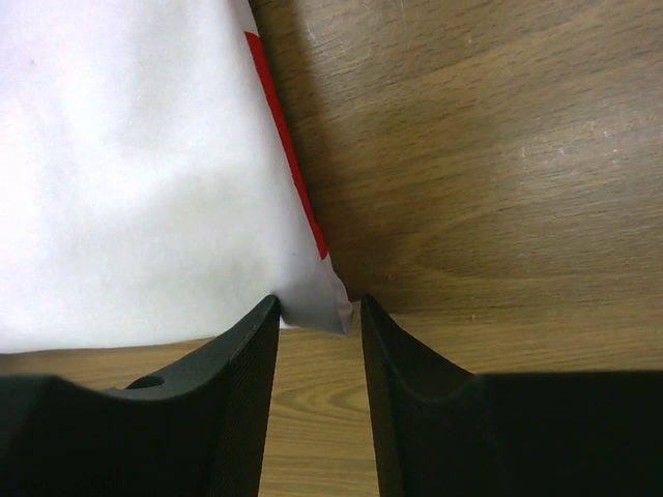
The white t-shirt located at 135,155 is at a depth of 0.12 m.
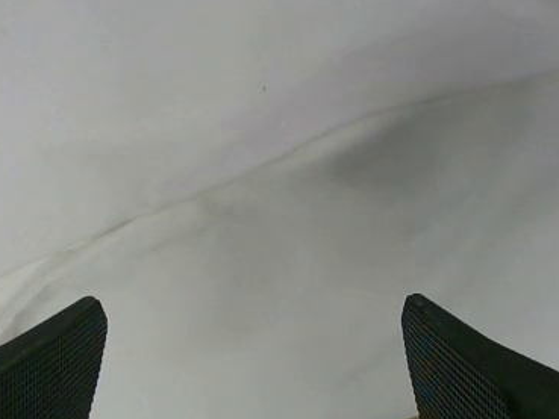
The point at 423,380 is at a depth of 0.13 m.
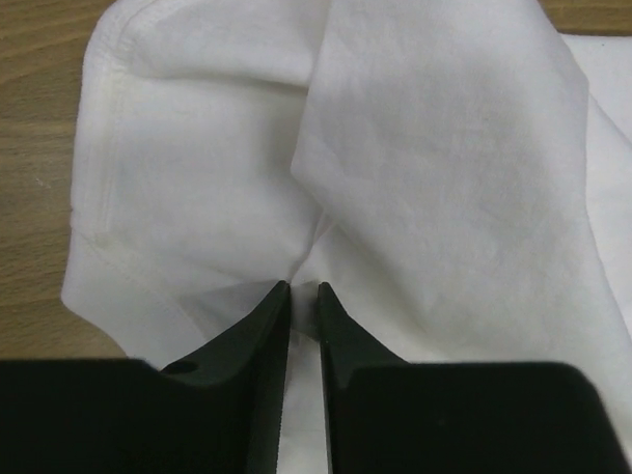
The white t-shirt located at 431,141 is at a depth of 0.11 m.
